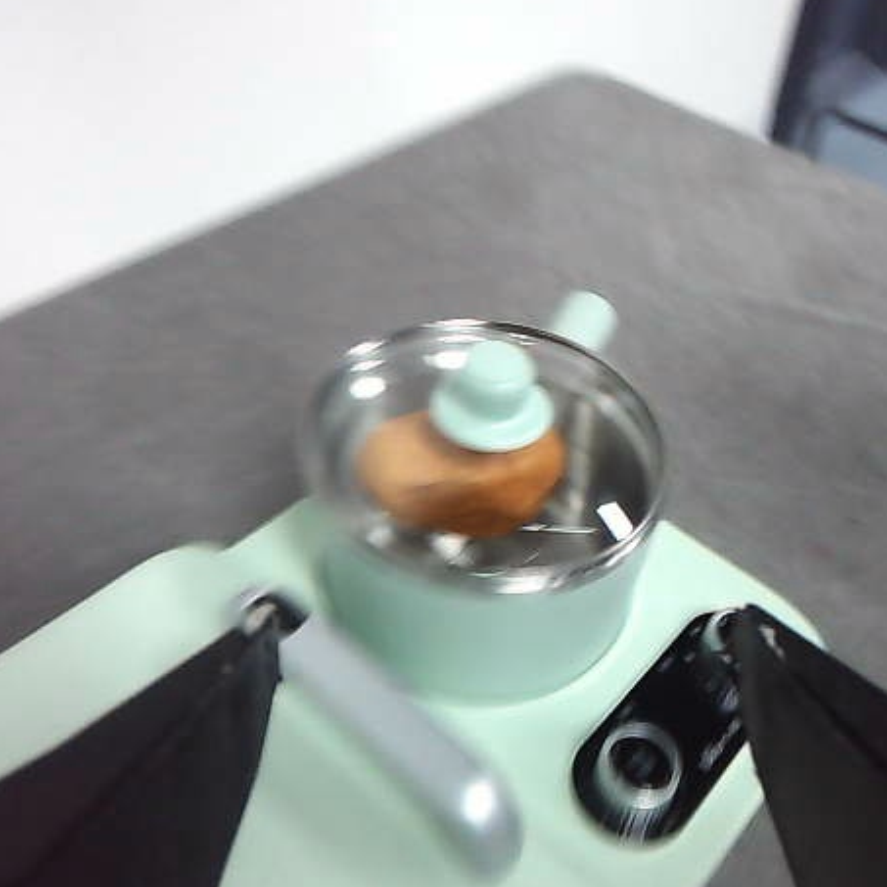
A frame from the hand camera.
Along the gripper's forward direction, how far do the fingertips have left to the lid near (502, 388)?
around 23.2 cm

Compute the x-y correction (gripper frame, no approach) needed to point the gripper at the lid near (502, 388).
left: 0.3 cm, down: 4.0 cm

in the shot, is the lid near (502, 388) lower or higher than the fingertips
higher

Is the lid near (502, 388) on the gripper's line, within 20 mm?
nope

